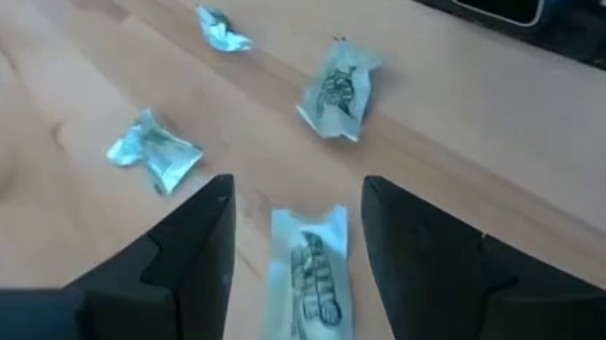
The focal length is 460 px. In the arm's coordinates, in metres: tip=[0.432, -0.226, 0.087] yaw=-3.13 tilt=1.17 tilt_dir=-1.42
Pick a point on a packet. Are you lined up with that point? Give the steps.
Packet: pixel (312, 272)
Where the gripper would land if lowered vertically: (348, 302)
Error right in the picture ~ -0.010 m
Error up in the picture ~ 0.010 m
Picture right, in the arm's axes = (cos(yaw), sin(yaw)) = (cos(-3.13), sin(-3.13)) = (-1.000, -0.012)
Picture up, in the arm's axes = (-sin(yaw), cos(yaw)) = (0.012, -1.000)
Move = error right * picture right + error up * picture up = -0.010 * (-1.000, -0.012) + 0.010 * (0.012, -1.000) = (0.010, -0.010) m
Goal = tip + move = (0.432, -0.226) + (0.010, -0.010) = (0.442, -0.236) m
Distance to move = sqrt(0.010**2 + (-0.010)**2) = 0.014 m
Lined up (within 0.02 m)? 0.014 < 0.02, so yes
